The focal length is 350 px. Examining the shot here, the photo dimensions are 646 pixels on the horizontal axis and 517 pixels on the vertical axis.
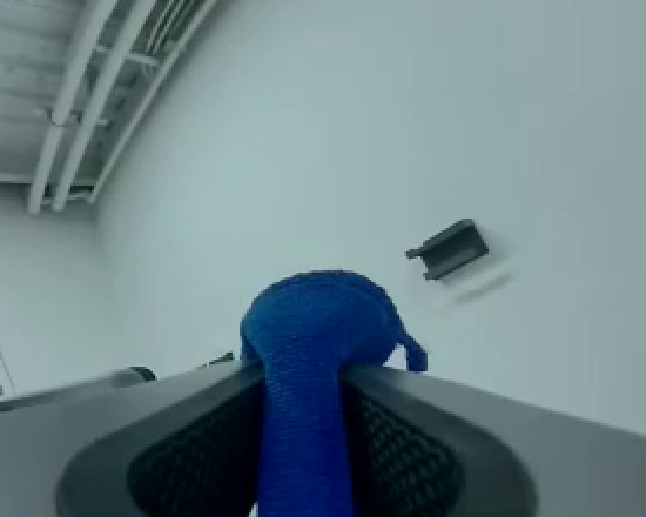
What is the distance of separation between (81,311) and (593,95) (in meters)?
2.828

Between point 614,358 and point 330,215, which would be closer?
point 614,358

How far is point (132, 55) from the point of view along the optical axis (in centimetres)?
146.4

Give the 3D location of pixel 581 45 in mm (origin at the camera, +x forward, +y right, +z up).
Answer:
(632, 620, 470)

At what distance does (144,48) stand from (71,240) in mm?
1543

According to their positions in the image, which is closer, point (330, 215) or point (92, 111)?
point (330, 215)

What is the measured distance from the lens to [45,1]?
119.5 cm

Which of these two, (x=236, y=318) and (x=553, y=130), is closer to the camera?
(x=553, y=130)

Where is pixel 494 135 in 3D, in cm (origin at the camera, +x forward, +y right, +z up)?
(80.4, 43.5, 29.6)

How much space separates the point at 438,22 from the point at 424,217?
21.90 inches

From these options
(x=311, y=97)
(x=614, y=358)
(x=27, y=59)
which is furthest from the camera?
(x=27, y=59)

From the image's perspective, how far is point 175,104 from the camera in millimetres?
1662

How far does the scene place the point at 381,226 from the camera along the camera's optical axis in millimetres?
1040

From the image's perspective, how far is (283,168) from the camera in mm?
1247

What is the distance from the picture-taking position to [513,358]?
85.8cm

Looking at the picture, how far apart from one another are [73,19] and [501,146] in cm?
212.8

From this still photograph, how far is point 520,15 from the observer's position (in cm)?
69.7

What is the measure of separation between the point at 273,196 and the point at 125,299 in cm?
159.4

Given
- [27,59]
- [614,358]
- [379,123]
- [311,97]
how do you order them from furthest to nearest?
[27,59], [311,97], [379,123], [614,358]

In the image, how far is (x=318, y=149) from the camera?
114.3cm

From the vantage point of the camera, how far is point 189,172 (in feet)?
5.342

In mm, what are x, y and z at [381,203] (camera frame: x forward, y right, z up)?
(1029, 174, 160)

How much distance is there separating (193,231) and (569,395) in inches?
61.71
